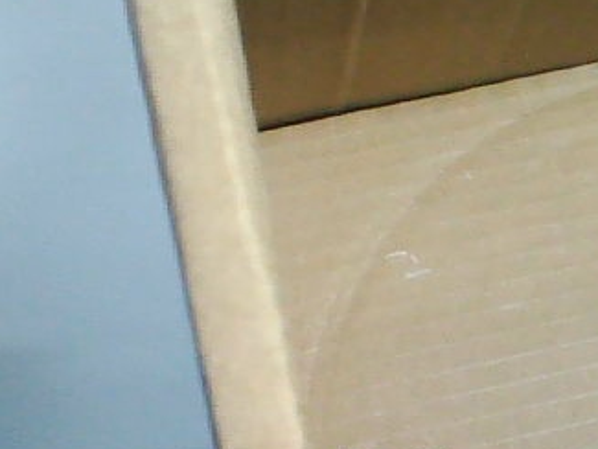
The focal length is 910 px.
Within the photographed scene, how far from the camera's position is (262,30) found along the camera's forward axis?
28.1 centimetres

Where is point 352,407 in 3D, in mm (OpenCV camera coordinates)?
(18, 60, 298)

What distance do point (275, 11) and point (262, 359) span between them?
7.12 inches

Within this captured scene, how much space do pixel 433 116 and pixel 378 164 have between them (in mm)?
29

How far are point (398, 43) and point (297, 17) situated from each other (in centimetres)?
4.1

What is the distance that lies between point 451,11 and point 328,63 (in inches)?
1.67

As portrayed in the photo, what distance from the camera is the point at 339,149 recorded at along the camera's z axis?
33.3cm

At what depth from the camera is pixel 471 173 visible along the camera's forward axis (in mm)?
332

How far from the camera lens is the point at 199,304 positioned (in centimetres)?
10.2

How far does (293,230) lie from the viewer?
317 millimetres

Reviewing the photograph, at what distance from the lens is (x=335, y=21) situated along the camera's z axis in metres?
0.285

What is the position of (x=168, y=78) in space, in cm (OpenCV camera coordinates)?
(-1.5, -1.7, 10.5)

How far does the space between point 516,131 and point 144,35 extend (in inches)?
9.99

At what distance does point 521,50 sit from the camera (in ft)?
1.076

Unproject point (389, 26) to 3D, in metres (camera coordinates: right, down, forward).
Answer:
(0.029, -0.063, 0.294)

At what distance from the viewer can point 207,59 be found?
0.113 metres

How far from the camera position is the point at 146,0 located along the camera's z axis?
0.108 m
